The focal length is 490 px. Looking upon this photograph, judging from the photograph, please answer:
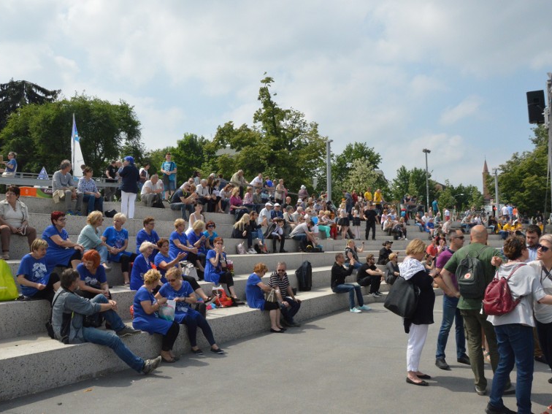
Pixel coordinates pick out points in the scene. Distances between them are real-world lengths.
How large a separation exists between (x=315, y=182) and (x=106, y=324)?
30.3 m

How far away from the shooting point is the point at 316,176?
46383 mm

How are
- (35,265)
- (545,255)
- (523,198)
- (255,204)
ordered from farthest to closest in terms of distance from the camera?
1. (523,198)
2. (255,204)
3. (35,265)
4. (545,255)

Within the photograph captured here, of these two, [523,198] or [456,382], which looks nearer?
[456,382]

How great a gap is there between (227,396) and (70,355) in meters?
1.98

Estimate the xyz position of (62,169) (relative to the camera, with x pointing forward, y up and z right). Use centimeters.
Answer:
(1099, 82, -470)

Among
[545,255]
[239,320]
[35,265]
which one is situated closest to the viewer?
[545,255]

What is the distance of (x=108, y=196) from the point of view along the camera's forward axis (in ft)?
54.7

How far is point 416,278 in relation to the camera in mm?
5774

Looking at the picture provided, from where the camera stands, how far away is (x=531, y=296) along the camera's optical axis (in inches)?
172

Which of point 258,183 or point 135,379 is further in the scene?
point 258,183

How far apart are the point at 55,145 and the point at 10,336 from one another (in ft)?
141

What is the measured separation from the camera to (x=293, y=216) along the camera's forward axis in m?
17.8

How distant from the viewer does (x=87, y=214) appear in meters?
11.8

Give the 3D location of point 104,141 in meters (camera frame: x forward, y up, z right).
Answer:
(48.53, 6.41, -16.68)

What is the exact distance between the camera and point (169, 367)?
6686 millimetres

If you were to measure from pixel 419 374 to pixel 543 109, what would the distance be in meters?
6.53

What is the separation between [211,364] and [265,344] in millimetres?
1523

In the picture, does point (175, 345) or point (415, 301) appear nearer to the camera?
point (415, 301)

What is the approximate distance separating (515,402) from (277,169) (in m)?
31.9

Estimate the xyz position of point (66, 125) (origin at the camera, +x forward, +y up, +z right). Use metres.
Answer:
(45.34, 7.43, -19.06)

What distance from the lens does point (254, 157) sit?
121 ft

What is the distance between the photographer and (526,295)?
170 inches
